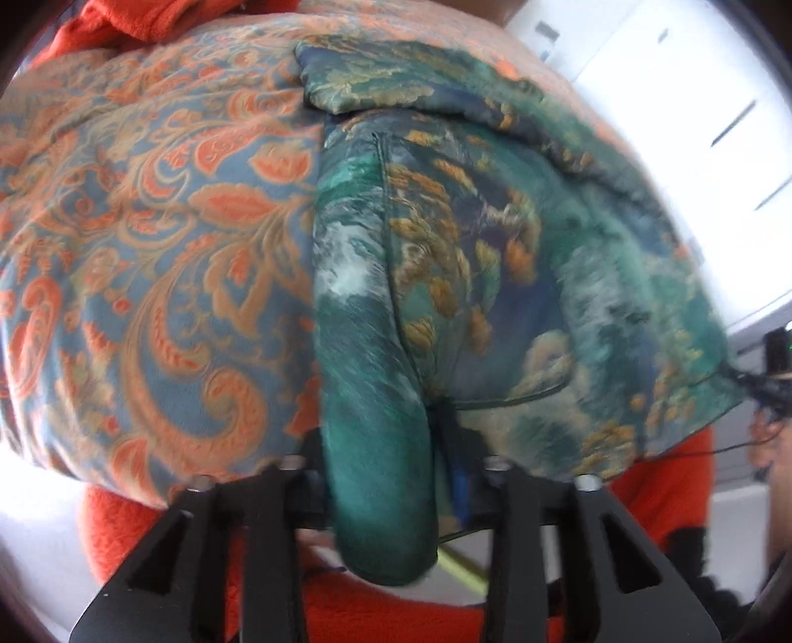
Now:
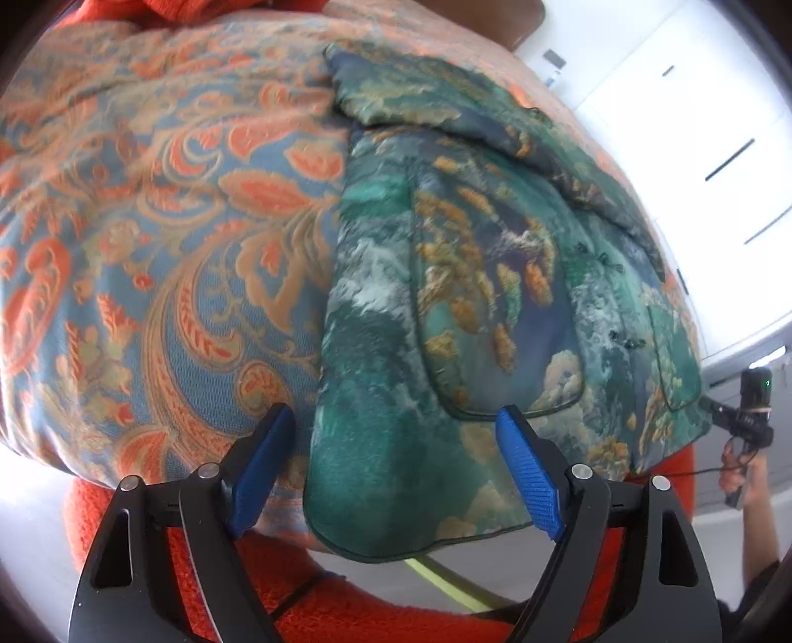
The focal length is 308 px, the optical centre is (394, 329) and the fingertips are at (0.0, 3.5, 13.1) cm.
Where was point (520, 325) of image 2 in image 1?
[497, 306]
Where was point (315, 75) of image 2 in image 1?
[285, 76]
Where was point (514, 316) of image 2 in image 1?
[491, 297]
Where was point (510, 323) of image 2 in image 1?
[486, 304]
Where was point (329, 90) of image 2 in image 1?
[299, 88]
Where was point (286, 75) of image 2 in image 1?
[256, 80]
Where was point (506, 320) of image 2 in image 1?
[482, 302]
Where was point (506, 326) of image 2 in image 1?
[482, 308]
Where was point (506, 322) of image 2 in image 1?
[482, 304]
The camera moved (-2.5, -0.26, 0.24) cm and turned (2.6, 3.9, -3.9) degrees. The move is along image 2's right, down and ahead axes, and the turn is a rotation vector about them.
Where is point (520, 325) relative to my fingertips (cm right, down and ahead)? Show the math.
In image 1: (497, 306)
Lens distortion: too large to triangulate
Depth ≈ 14.0 cm
Right of the camera ≈ 6.1 cm
Down from the camera ≈ -0.2 cm
From the fingertips = (right, down, depth) - fingertips = (6.1, -0.2, 14.0) - (0.0, 3.5, 13.1) = (6.1, -3.7, 0.9) cm
Between the fingers? no
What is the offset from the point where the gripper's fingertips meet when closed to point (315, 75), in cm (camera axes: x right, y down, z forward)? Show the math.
In image 1: (285, 76)
Lens distortion: too large to triangulate
Depth ≈ 18.4 cm
Right of the camera ≈ -6.6 cm
Down from the camera ≈ -21.1 cm
From the fingertips = (right, down, depth) - fingertips = (-6.6, -21.1, 18.4) - (0.0, 3.5, 13.1) = (-6.6, -24.6, 5.3) cm
Between the fingers? no
